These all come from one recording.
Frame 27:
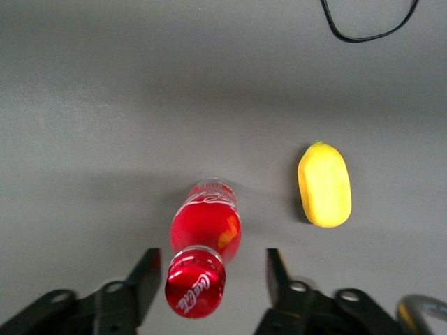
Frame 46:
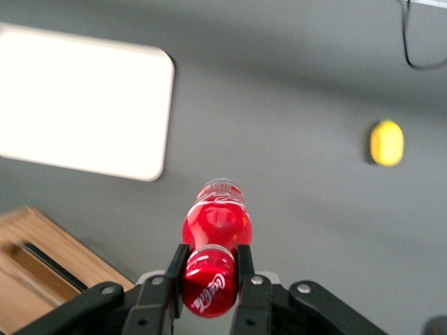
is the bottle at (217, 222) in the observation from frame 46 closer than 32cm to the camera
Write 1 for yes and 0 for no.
1
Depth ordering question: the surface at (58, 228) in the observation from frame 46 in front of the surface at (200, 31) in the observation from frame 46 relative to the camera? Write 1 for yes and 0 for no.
0
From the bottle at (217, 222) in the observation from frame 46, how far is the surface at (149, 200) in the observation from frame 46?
46.4cm
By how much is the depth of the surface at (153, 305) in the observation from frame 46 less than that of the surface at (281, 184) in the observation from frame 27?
21.3cm
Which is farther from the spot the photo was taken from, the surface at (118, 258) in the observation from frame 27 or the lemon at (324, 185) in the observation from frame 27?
The surface at (118, 258) in the observation from frame 27
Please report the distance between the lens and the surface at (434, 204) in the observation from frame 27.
30.7cm
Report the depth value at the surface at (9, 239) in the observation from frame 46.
51.7cm
